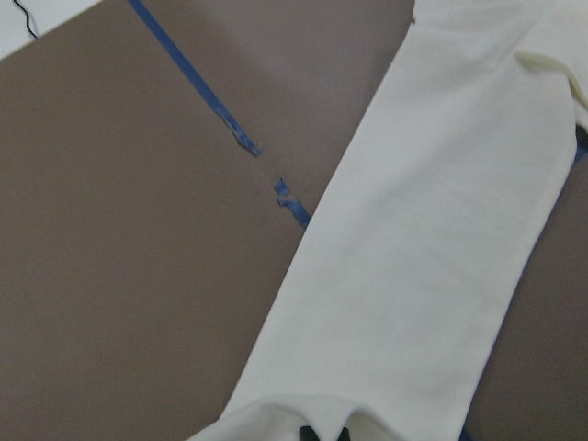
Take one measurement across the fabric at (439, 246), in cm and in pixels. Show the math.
True span ≈ 13.9 cm
Opposite edges: (327, 189), (515, 286)
Span in the image = sqrt((515 - 327)^2 + (286 - 189)^2) = 212 px
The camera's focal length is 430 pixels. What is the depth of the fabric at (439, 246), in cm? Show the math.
Depth = focal length * true span / span in the image = 430 * 13.9 / 212 = 28.2 cm
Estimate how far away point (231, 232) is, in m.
0.312
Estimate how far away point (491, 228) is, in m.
0.287
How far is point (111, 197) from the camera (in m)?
0.338
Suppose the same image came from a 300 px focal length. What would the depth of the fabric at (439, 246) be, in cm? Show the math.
Depth = focal length * true span / span in the image = 300 * 13.9 / 212 = 19.7 cm
